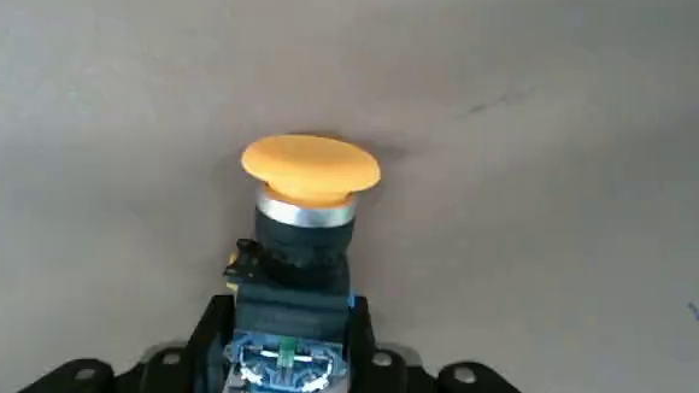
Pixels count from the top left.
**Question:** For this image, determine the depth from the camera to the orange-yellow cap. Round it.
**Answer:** Relative to the camera, the orange-yellow cap sits at a depth of 5 inches.

